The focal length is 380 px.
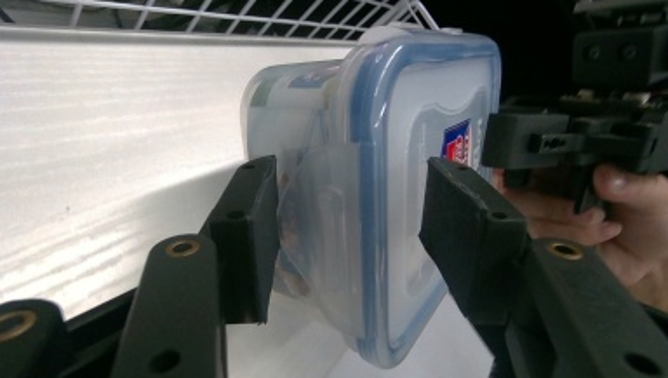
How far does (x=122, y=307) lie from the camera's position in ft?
0.22

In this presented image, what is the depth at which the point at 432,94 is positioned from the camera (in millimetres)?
135

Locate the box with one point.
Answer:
[376, 197]

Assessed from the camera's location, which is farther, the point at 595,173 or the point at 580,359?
the point at 595,173

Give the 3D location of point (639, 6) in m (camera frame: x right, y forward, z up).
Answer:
(0.158, 0.199, 0.094)

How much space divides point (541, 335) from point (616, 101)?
0.628ft

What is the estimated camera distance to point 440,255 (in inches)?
3.84

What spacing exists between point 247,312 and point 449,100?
0.10 m

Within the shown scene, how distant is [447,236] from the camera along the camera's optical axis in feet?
0.31

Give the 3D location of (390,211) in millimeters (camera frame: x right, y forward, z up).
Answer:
(17, 114, -7)

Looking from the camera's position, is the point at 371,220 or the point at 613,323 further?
the point at 371,220

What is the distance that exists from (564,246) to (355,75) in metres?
0.06

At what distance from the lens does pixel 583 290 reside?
61mm

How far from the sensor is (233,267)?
78 millimetres

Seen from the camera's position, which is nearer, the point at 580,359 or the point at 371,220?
the point at 580,359

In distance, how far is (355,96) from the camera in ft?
0.32

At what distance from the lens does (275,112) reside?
0.13 metres

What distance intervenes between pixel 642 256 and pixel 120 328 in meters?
0.27
